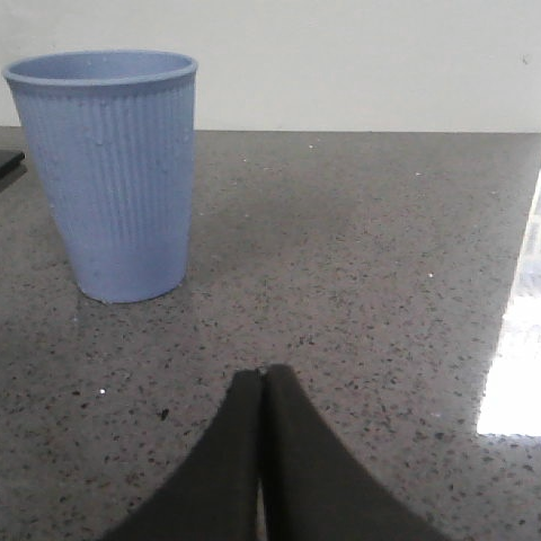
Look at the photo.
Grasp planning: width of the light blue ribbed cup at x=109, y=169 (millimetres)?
68 mm
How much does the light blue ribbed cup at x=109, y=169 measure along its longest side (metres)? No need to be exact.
0.13 m
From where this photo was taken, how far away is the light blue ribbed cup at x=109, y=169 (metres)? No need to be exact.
0.23 m
